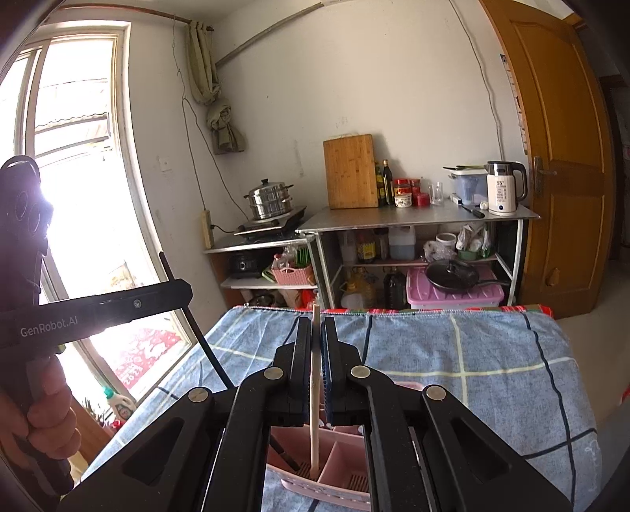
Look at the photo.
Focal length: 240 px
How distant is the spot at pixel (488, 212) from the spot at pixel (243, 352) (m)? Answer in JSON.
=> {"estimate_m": 1.128}
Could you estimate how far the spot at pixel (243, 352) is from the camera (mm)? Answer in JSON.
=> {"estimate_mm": 461}
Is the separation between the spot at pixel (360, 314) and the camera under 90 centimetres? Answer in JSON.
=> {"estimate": true}
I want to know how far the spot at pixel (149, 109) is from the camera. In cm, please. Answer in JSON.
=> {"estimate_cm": 92.4}
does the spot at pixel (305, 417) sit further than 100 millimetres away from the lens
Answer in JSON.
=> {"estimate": false}
